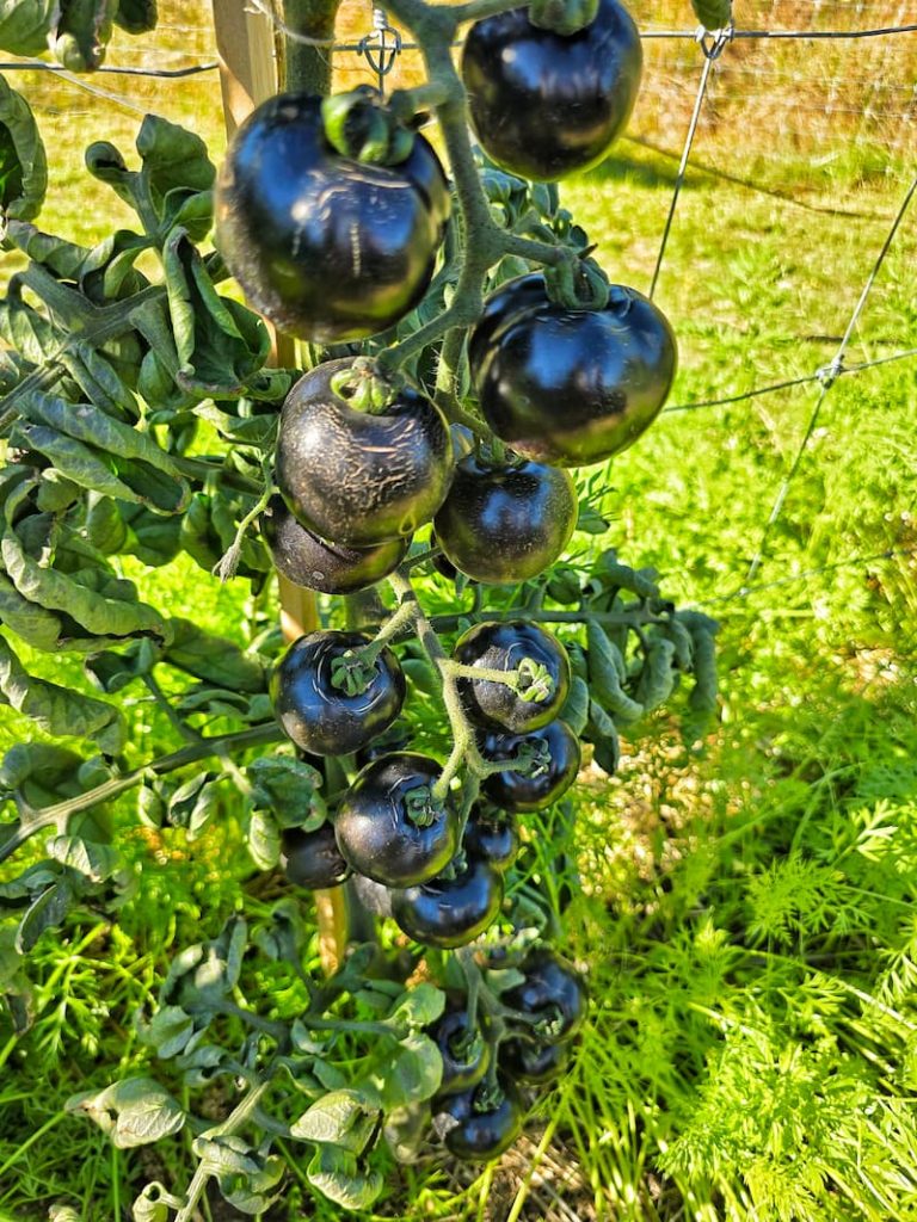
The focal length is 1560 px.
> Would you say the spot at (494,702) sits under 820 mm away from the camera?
Yes
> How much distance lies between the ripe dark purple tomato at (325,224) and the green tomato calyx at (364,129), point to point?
23 mm
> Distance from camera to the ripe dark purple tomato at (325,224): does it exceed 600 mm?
No
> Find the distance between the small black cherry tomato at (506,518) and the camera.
464 mm
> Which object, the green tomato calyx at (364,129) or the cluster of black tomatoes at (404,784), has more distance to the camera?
The cluster of black tomatoes
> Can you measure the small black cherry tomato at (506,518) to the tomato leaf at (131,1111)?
297 mm
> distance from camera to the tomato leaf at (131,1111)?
603 mm
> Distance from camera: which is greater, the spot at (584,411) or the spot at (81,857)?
The spot at (81,857)
